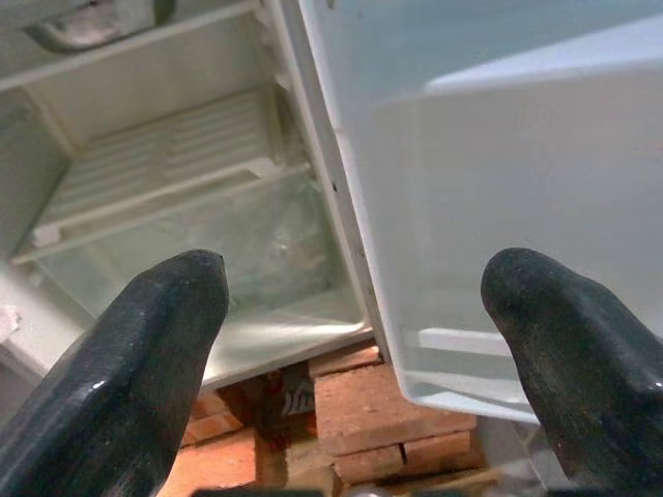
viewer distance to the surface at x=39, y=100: 64.1 centimetres
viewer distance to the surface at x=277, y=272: 63.7 centimetres
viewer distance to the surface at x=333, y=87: 24.3 centimetres
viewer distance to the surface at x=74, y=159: 65.4 centimetres
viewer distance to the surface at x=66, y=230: 52.1 centimetres
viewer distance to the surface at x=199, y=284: 8.2 centimetres
